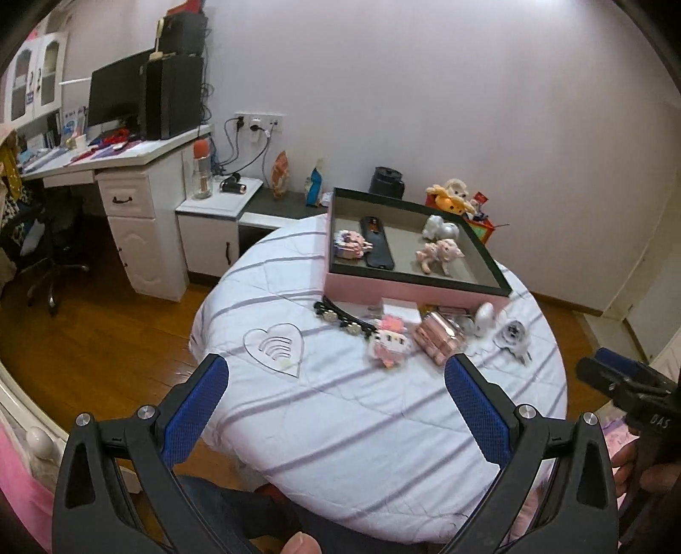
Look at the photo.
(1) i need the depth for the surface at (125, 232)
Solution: Its depth is about 82.9 cm.
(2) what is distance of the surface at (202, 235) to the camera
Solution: Approximately 102.6 cm.
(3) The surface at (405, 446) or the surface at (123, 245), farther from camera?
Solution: The surface at (123, 245) is further away.
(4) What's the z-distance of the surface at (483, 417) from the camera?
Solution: 7.0 cm or so.
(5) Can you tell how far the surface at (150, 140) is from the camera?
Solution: Around 76.5 cm.
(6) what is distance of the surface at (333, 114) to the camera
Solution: 102.3 cm from the camera.
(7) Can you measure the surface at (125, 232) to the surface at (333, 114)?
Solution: 105.0 cm
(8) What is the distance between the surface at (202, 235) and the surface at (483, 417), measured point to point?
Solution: Looks like 116.6 cm.
